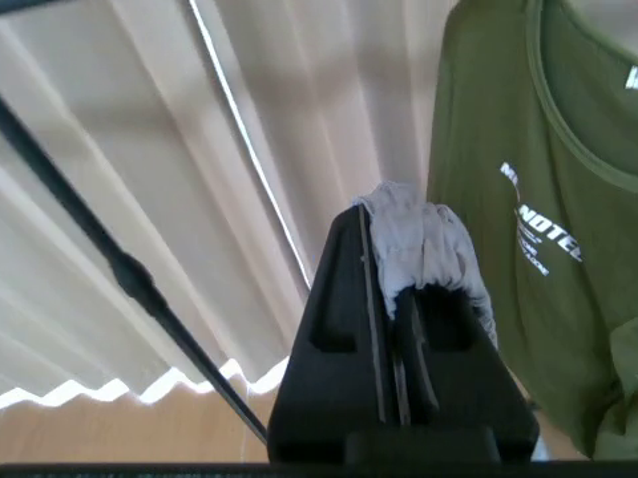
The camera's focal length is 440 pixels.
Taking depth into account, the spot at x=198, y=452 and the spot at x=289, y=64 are 101 centimetres apart.
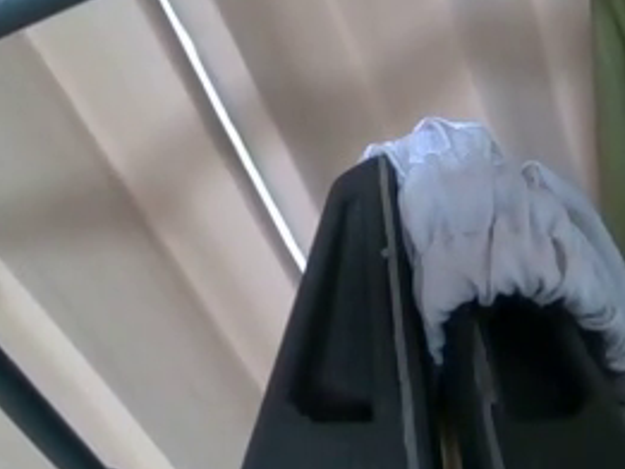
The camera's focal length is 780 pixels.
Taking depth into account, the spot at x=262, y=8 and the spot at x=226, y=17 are 2 centimetres apart.
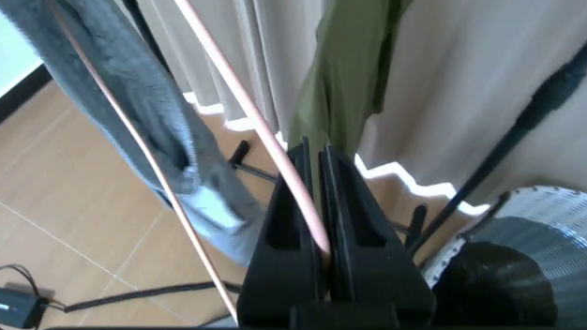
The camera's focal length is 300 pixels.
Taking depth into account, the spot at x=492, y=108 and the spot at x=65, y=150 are 161 centimetres apart.
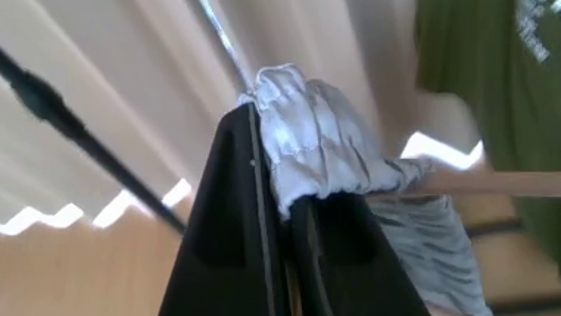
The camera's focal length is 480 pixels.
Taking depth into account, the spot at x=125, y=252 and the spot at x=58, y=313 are 26 centimetres apart.
